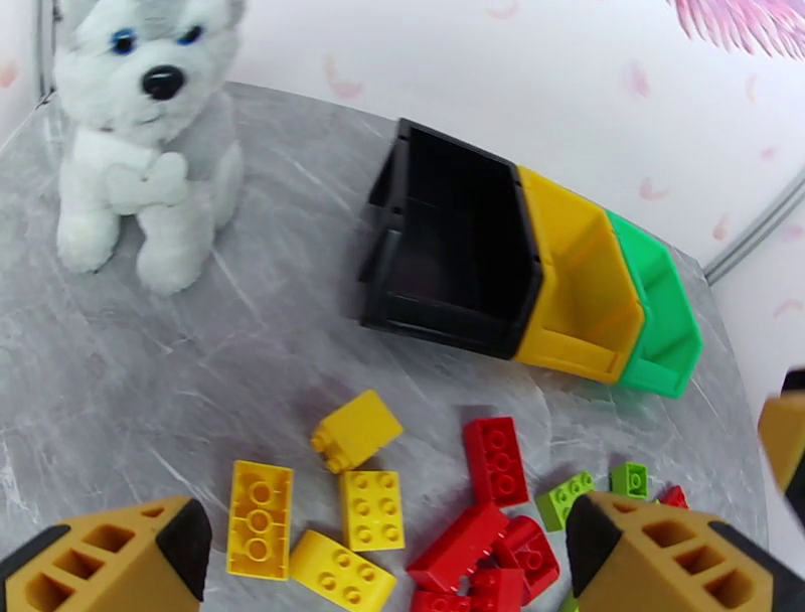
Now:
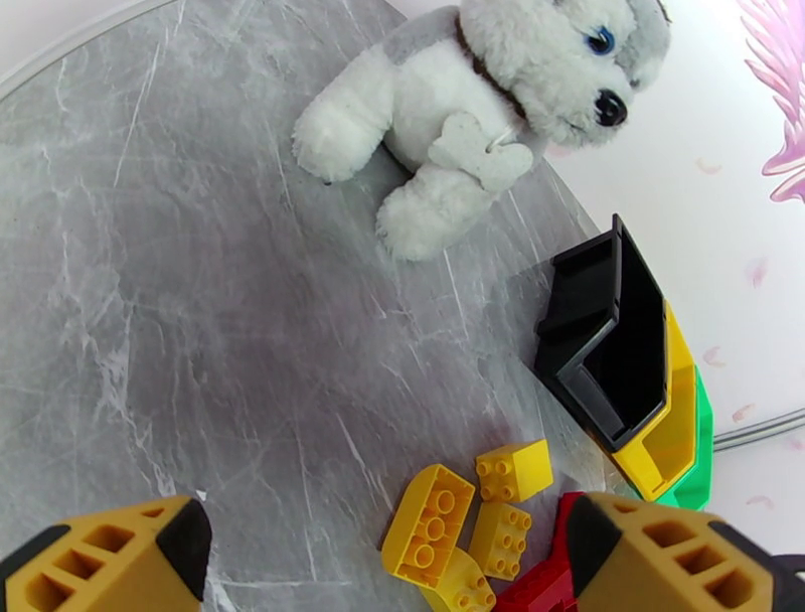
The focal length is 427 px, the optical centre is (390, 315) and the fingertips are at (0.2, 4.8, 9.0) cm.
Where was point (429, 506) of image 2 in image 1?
[242, 502]
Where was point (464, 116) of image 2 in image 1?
[113, 168]
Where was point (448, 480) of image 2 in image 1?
[255, 472]
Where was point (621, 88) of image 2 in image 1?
[164, 56]
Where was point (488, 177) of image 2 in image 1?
[162, 196]
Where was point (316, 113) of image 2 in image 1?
[61, 227]
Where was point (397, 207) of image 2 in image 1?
[143, 258]
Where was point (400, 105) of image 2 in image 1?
[91, 186]
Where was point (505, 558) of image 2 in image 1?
[369, 526]
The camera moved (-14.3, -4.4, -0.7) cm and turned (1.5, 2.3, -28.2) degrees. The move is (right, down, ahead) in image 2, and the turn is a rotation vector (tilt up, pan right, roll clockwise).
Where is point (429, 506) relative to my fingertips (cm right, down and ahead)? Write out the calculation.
Same point in image 1: (242, 502)
Lens distortion: too large to triangulate
Depth by eye ~ 20.2 cm
Right of the camera ~ 2.0 cm
Down from the camera ~ 9.8 cm
Offset = (right, down, depth) - fingertips = (2.0, 9.8, 20.2) - (0.2, 4.8, 9.0) = (1.8, 5.0, 11.2) cm
Between the fingers? no
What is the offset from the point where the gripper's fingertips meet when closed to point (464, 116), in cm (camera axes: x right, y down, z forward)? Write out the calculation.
Same point in image 1: (113, 168)
Lens distortion: too large to triangulate
Depth by eye ~ 19.0 cm
Right of the camera ~ 3.7 cm
Down from the camera ~ -9.8 cm
Offset = (right, down, depth) - fingertips = (3.7, -9.8, 19.0) - (0.2, 4.8, 9.0) = (3.5, -14.6, 10.0) cm
Between the fingers? no
